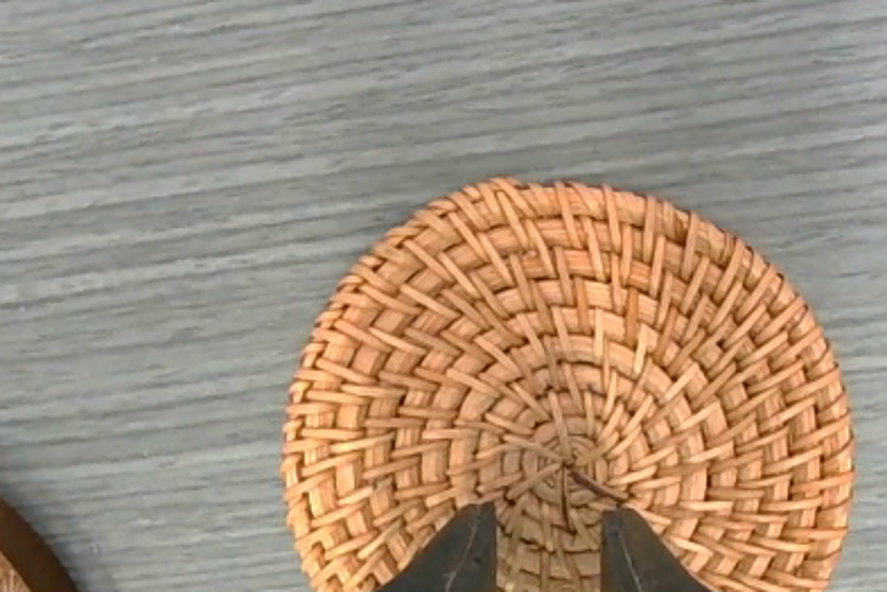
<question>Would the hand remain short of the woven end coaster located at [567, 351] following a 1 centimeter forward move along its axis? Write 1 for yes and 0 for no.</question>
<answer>1</answer>
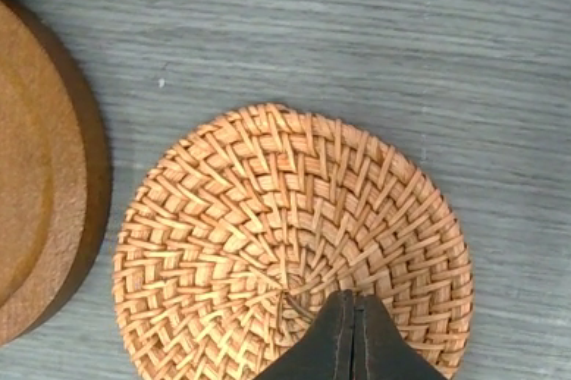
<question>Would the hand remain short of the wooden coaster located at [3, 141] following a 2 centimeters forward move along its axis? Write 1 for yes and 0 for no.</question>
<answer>1</answer>
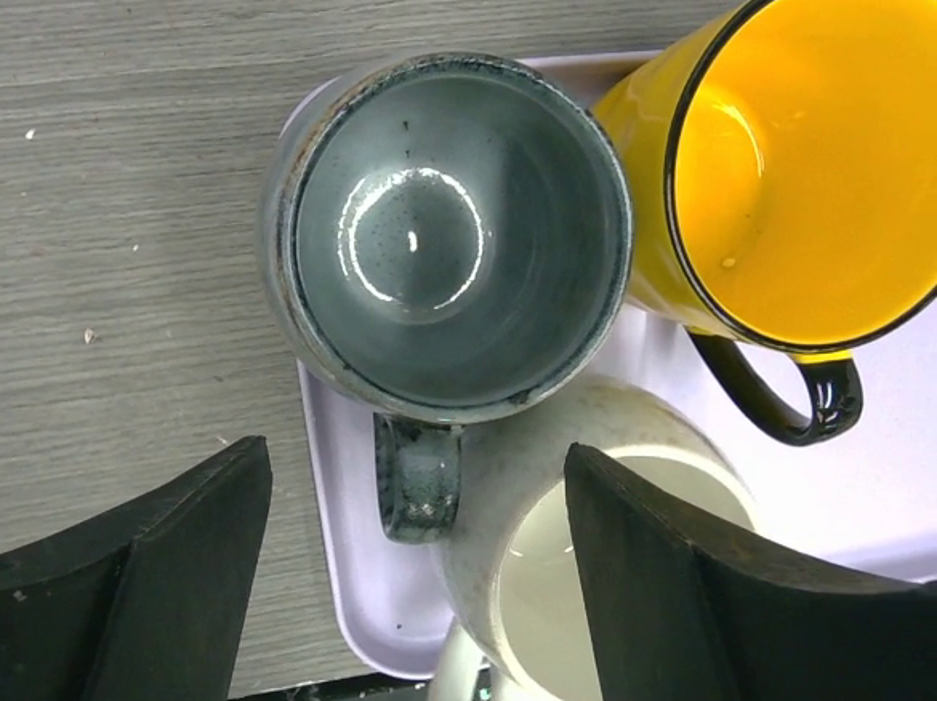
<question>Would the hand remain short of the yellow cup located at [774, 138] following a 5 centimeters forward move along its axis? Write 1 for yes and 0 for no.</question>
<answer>1</answer>
